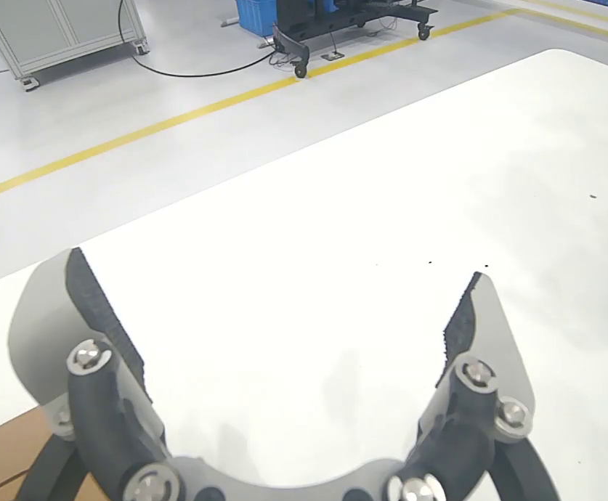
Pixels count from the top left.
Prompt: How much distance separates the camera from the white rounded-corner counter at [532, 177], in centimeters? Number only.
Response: 39.5

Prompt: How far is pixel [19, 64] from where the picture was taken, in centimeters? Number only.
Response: 225.1

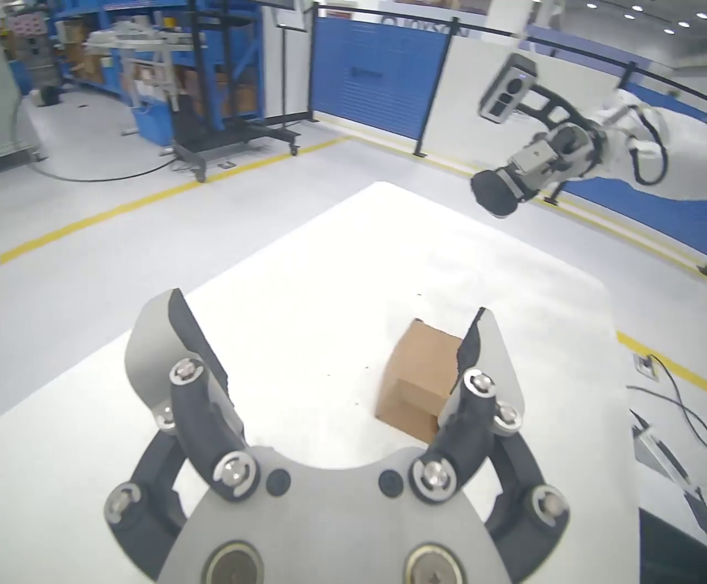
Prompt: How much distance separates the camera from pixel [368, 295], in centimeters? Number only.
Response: 41.1

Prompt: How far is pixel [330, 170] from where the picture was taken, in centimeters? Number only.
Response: 229.2

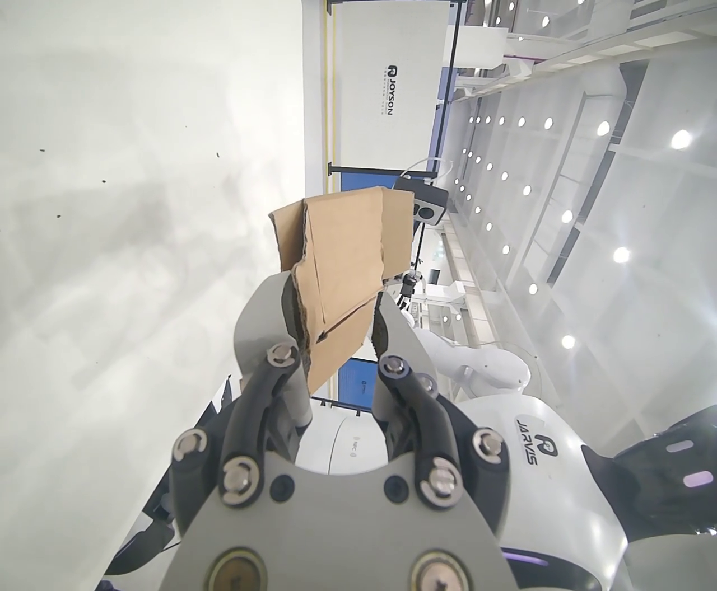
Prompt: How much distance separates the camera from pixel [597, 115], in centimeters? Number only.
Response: 442.3

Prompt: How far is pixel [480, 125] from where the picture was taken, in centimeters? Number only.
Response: 739.6

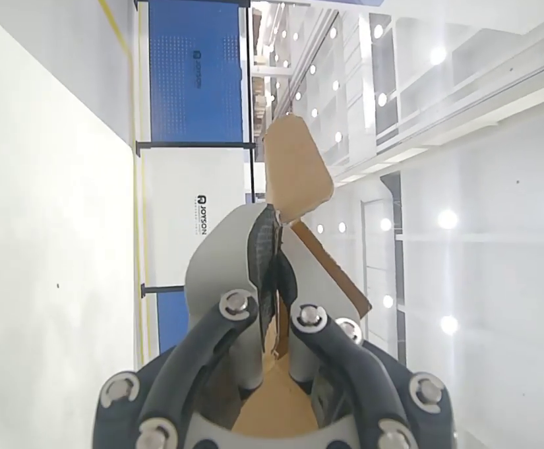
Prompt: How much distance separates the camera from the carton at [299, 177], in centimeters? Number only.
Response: 14.1

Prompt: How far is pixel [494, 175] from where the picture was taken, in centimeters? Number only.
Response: 456.6

